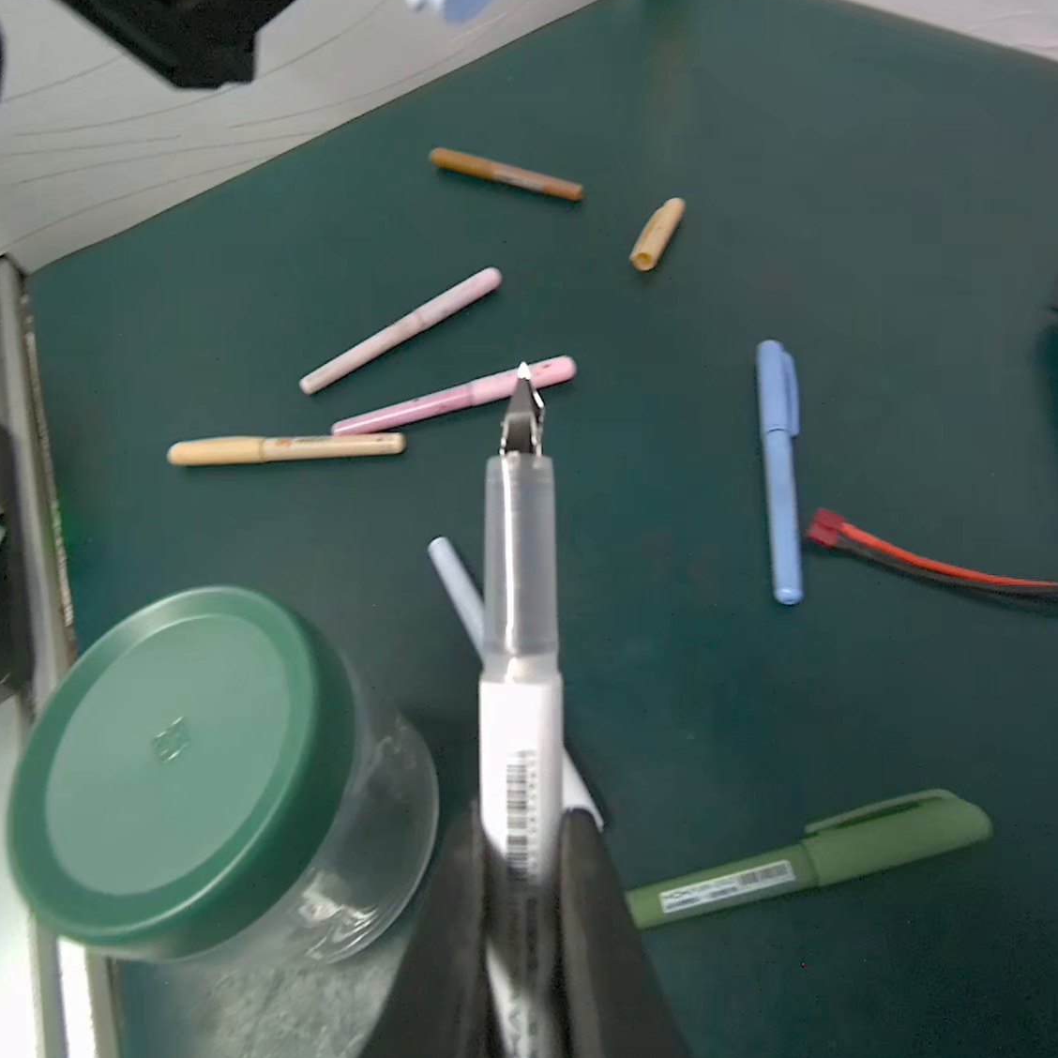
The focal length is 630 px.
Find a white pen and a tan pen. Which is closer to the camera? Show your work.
White pen: pixel (482, 281), depth ~ 40.1 cm
Tan pen: pixel (225, 449), depth ~ 35.5 cm
Compare the depths: 35.5 < 40.1
Closer: tan pen
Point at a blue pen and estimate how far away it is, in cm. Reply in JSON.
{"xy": [776, 368], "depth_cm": 32.2}
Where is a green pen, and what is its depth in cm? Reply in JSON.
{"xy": [907, 828], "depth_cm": 20.5}
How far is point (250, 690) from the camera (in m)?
0.162
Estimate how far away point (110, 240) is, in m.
0.533
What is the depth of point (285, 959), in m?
0.198
